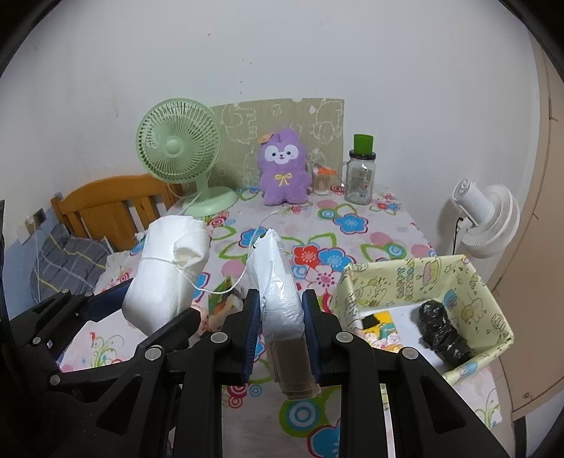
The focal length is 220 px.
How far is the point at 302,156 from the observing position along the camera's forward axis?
1.832ft

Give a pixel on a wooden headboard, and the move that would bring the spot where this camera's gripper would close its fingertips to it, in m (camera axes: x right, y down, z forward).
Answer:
(116,204), offset (-0.692, -0.191, 0.590)

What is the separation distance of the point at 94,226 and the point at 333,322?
1177 millimetres

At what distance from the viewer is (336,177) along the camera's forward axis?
65.5cm

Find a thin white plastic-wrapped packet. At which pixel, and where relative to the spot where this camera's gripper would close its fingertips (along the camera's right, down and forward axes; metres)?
(279,282), offset (-0.002, -0.015, -0.018)

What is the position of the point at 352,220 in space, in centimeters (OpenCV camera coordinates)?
(17.0, -5.0, 49.3)

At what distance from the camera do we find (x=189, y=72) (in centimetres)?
47.0

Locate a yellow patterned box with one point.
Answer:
[423,303]

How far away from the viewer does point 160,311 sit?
0.367ft

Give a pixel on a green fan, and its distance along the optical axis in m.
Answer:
(180, 155), 0.422 m

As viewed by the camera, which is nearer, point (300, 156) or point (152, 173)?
point (152, 173)

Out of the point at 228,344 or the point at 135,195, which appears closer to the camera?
the point at 228,344

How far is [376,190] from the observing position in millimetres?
629

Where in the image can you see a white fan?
[486, 218]

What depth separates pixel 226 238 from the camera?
46.9cm

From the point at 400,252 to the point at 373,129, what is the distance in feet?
1.33

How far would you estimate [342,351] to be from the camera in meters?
0.07

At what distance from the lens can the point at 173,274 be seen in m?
0.12

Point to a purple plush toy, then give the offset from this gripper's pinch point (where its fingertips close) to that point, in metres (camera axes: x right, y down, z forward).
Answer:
[282,169], offset (0.005, -0.222, 0.412)

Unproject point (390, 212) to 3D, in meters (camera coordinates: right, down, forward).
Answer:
(0.288, -0.077, 0.515)

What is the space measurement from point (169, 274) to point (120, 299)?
2.47 inches

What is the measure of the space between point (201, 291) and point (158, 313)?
0.24m
